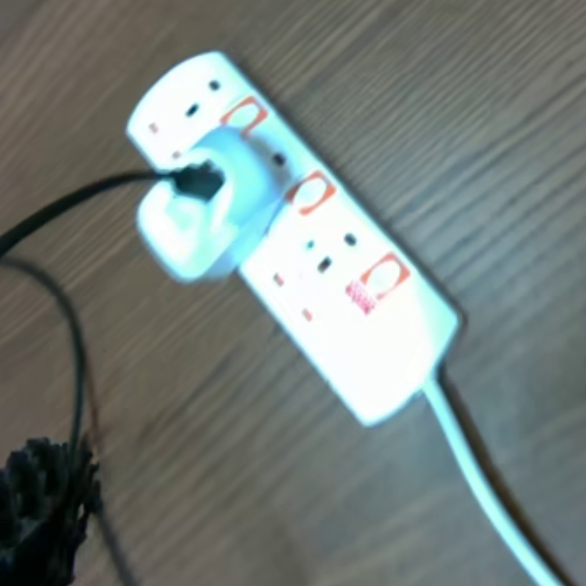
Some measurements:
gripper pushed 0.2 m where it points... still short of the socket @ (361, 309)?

nope

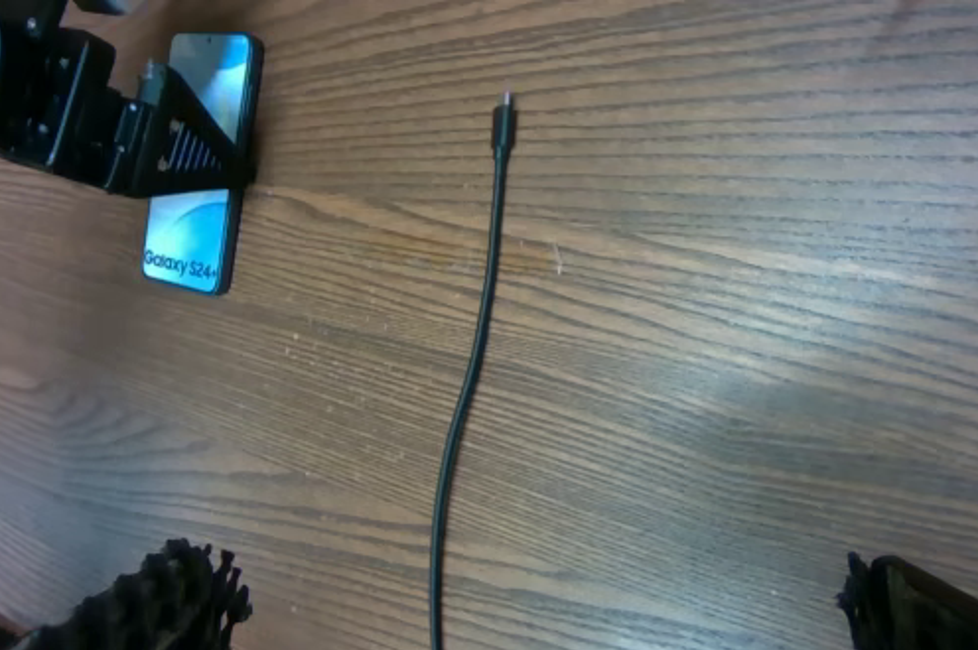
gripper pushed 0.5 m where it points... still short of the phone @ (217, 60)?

nope

